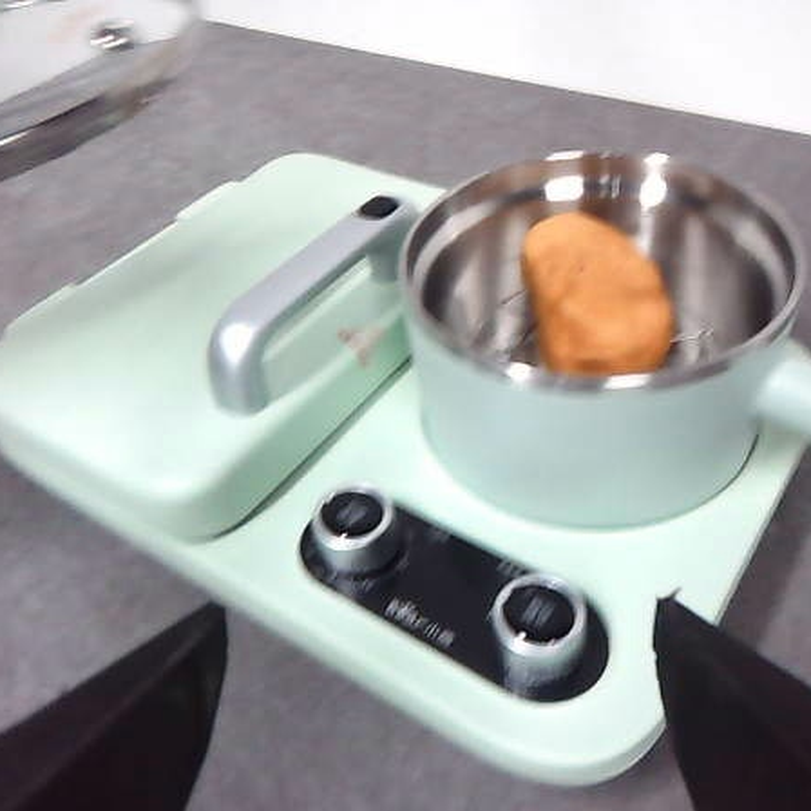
Prompt: which direction does the knob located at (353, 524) need to be dragged to reach the pot located at (558, 448), right or left?
[A] right [B] left
Response: A

Prompt: From what you can see, is the knob too wide to fit between fingers opened to 20 millimetres?
[A] Yes [B] No
Response: A

